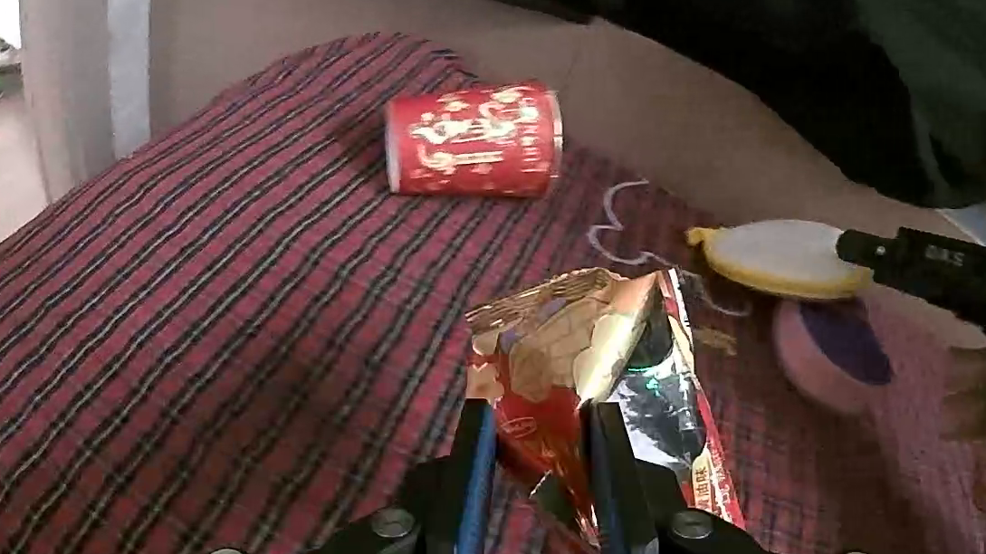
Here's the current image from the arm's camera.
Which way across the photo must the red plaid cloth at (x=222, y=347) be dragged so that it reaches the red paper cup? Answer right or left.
Right.
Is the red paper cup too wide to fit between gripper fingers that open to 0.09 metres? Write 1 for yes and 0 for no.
0
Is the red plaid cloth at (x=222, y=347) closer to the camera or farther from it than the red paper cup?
Closer.
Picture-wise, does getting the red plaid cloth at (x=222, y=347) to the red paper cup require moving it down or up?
Up.
